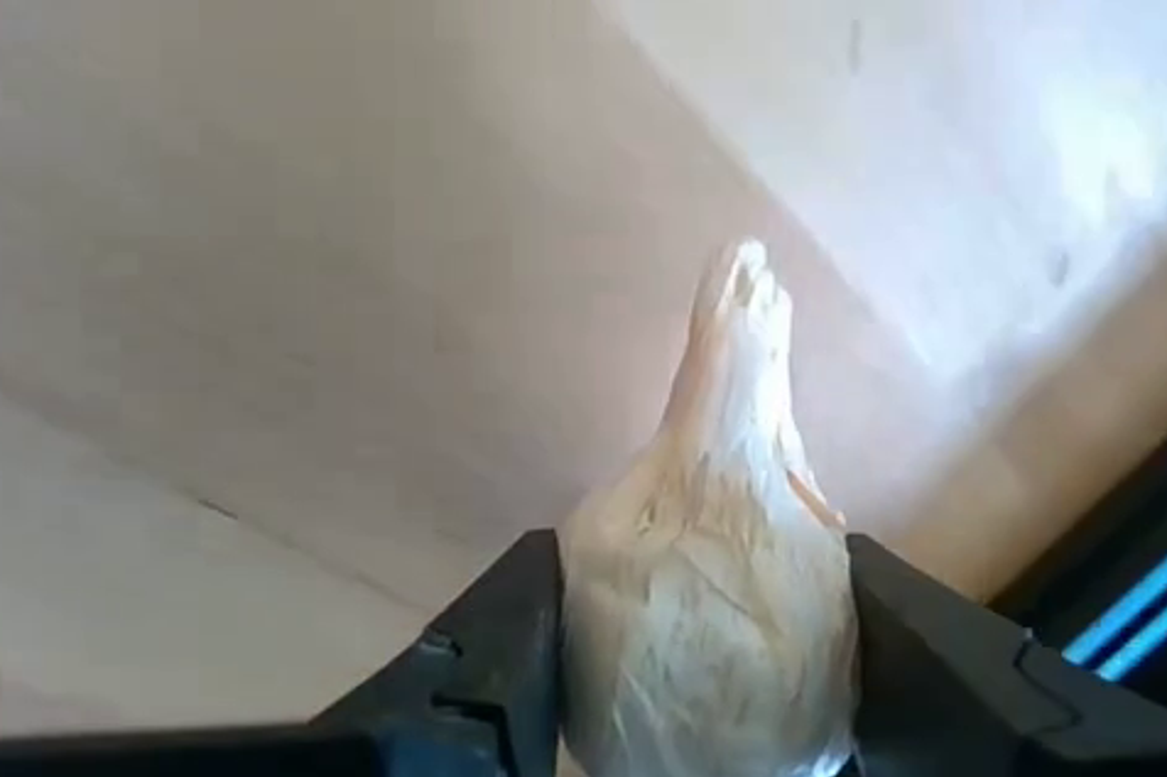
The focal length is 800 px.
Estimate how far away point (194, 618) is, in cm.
13.9
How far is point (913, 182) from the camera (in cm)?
13.7
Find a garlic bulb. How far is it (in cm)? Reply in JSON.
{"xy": [709, 596], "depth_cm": 8.5}
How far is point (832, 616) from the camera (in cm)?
8.7
